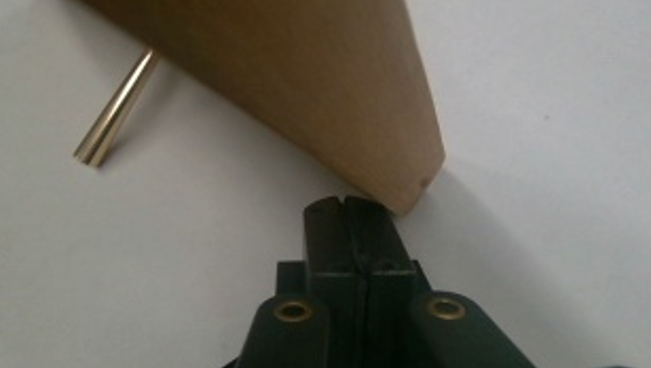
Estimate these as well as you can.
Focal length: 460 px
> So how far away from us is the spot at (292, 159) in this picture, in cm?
approximately 13.9cm
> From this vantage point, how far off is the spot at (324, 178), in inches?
approximately 5.3in
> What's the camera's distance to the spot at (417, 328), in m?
approximately 0.066m
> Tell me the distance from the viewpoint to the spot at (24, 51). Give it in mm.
approximately 165mm
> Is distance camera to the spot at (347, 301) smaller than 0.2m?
yes
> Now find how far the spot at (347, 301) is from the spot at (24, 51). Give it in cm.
approximately 16.1cm
